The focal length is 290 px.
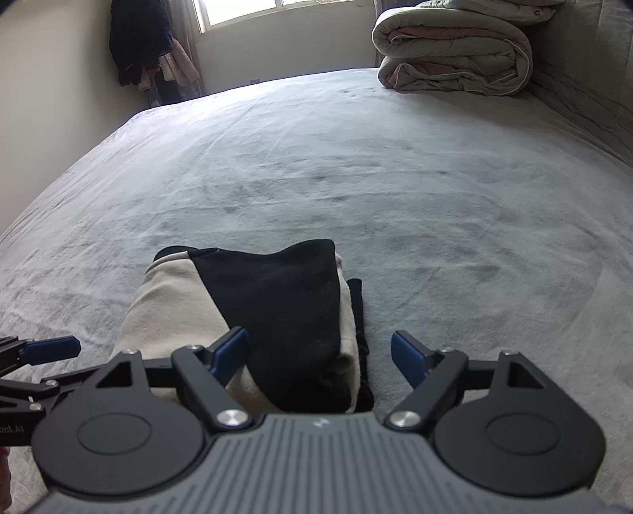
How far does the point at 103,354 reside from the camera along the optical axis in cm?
22.9

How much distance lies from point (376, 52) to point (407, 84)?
1.580 metres

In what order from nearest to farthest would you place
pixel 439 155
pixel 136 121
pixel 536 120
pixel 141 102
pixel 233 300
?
pixel 233 300
pixel 439 155
pixel 536 120
pixel 136 121
pixel 141 102

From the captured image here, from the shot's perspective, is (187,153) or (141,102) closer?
(187,153)

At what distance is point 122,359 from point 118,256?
36.0 cm

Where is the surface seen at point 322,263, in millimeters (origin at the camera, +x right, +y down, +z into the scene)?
(2, 1, 179)

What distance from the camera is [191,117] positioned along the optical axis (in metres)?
0.953

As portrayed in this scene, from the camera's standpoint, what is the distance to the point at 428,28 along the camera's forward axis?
0.602m

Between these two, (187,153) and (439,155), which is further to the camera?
(187,153)

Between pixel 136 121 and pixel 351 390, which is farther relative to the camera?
pixel 136 121

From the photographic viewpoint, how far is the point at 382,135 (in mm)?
480

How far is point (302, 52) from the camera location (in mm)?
1914

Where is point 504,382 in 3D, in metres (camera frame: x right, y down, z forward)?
(0.052, 0.034, 0.065)

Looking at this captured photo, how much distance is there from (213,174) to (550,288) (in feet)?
1.670

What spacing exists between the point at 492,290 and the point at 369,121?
0.453 meters

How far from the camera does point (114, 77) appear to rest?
5.366 ft

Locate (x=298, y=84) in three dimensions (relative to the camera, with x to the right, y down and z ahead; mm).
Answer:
(-80, -702, 1008)

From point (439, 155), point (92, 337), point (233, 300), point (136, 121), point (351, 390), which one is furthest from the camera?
point (136, 121)

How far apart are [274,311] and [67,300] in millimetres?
359

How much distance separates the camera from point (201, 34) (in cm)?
181.0

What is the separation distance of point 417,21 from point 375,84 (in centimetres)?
27.6

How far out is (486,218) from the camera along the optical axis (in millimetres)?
287

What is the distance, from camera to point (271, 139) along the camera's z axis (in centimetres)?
55.8
